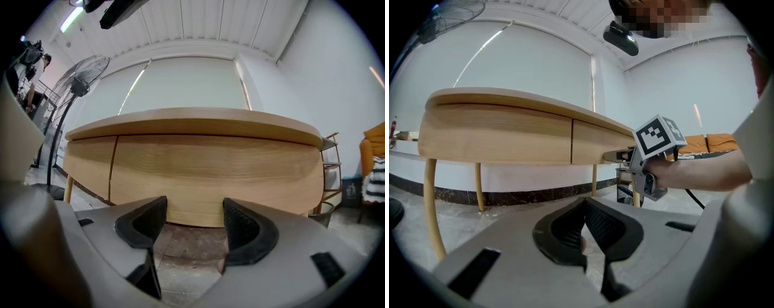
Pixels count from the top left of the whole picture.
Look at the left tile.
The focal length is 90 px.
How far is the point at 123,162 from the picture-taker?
4.37 inches

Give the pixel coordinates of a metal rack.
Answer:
(328, 175)

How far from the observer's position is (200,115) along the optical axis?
9.0 centimetres

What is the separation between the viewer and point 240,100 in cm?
100.1

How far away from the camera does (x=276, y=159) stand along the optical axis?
99mm

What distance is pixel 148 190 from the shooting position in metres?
0.104

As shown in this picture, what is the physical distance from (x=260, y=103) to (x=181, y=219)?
1170 mm

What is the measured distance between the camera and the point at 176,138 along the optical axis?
11.8cm

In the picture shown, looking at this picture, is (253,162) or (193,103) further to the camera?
(193,103)

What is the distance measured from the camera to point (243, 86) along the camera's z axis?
1.075 m

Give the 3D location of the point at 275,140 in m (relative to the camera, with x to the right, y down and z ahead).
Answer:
(0.119, -0.018, 0.105)

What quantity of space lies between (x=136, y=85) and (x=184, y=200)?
1815 millimetres

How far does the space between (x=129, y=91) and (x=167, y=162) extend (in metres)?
1.705

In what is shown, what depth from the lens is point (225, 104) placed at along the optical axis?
978 mm

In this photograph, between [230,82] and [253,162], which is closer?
[253,162]

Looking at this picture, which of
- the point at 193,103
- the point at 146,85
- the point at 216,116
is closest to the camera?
the point at 216,116

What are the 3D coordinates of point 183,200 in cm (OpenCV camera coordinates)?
(-1.2, 5.6, 10.0)

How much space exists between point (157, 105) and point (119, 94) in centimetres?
89.6
